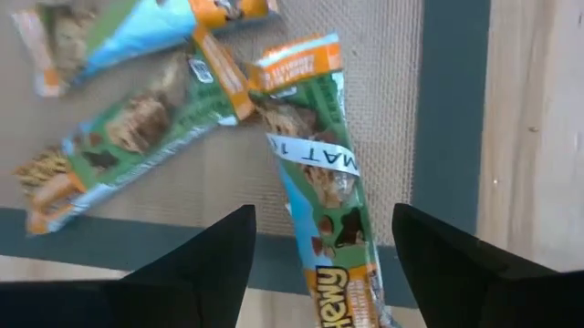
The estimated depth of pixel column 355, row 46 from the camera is 13.4 centimeters.
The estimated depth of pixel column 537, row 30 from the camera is 12.3 centimeters.
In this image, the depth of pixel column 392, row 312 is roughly 12.8 centimeters.
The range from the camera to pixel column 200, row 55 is 12.9 centimeters.
